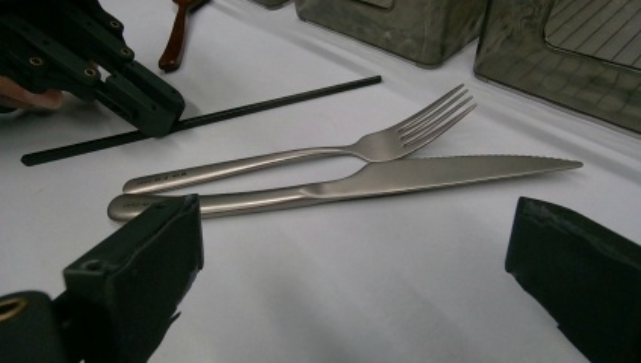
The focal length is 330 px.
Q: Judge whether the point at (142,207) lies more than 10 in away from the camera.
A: No.
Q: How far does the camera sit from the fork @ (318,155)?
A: Approximately 7.1 in.
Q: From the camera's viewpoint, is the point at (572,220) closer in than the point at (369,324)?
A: Yes.
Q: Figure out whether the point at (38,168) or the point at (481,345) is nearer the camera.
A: The point at (481,345).
